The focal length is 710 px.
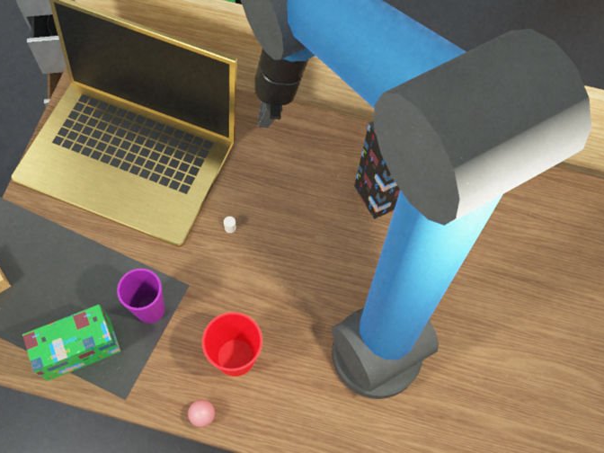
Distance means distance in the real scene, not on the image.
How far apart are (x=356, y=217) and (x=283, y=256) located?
0.477 ft

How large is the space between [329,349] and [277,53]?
51.3 cm

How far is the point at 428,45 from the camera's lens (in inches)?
22.42

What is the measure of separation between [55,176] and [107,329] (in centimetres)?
32.4

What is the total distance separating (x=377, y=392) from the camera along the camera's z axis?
1.078 m

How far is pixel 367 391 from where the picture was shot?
1.079m

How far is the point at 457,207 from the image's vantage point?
495mm

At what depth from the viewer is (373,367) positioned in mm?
989

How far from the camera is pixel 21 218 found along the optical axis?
3.956 feet

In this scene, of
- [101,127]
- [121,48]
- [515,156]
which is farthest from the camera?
[101,127]

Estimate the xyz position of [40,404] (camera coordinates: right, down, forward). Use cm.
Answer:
(-72.0, 49.0, 195.5)

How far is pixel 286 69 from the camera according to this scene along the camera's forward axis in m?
0.907

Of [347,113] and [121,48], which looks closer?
[121,48]

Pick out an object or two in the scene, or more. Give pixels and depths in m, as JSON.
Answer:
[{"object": "cup", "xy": [232, 343], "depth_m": 1.131}, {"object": "ball", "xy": [201, 413], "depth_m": 1.051}]

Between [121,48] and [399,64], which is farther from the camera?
[121,48]

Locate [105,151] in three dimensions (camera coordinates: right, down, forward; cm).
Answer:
(-34.6, -13.2, 125.0)

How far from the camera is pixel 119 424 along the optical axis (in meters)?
1.941

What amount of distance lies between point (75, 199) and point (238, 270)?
0.307 metres
